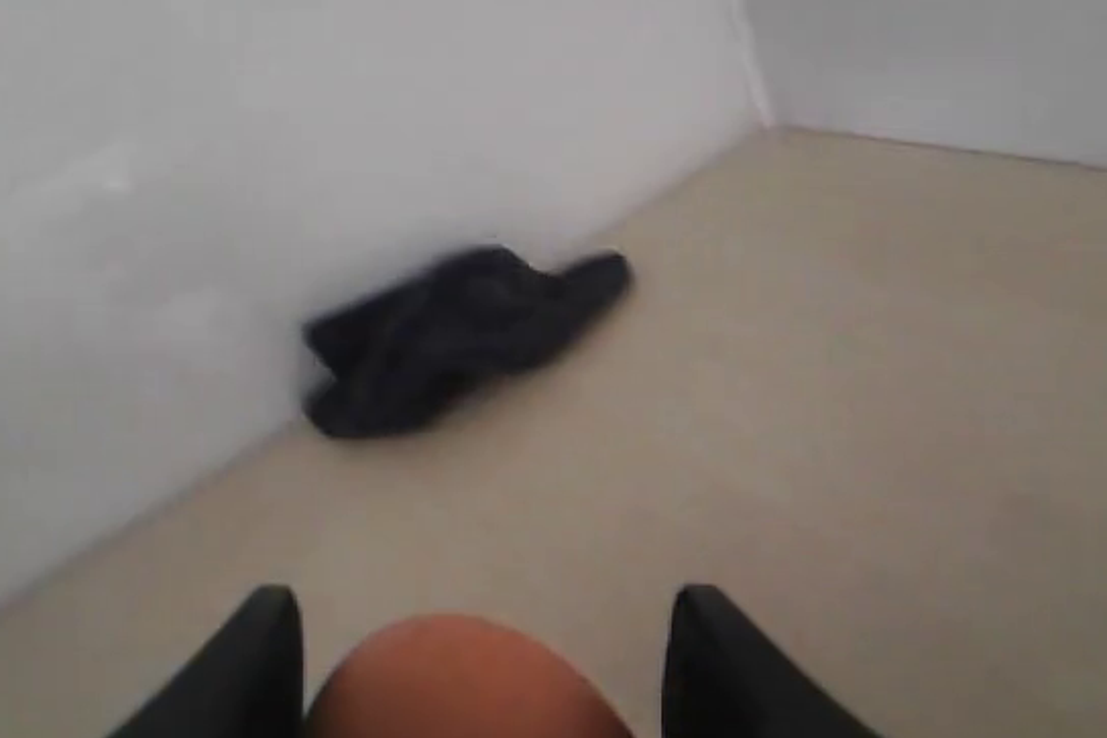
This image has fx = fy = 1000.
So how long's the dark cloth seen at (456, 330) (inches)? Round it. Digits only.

9

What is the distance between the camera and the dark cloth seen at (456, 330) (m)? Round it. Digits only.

0.58

